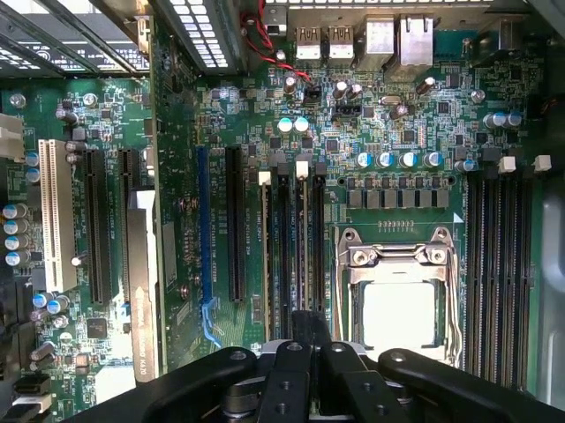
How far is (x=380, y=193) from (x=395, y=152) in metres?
0.03

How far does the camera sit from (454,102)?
0.21 m

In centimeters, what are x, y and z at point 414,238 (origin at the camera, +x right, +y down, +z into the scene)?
(8.0, 1.4, 21.0)

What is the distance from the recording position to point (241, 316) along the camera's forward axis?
21.1cm

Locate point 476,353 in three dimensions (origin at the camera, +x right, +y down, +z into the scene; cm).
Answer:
(12.0, 8.6, 21.3)

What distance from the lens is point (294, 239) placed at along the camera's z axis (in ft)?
0.67

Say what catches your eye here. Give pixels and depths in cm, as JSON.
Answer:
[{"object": "motherboard", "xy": [423, 115], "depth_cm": 20.6}]

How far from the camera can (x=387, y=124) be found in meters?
0.21

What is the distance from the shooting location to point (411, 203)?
0.20 meters

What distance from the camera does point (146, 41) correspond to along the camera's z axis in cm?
13.7

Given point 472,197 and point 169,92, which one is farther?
point 472,197

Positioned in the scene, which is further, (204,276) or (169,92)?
(204,276)

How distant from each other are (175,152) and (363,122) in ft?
0.37

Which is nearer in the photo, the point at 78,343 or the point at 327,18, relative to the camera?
the point at 327,18

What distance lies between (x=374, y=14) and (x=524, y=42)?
10.1 centimetres

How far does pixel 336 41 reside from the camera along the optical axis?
0.19 m

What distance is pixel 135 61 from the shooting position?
186 mm

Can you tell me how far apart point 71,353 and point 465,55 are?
0.30 meters
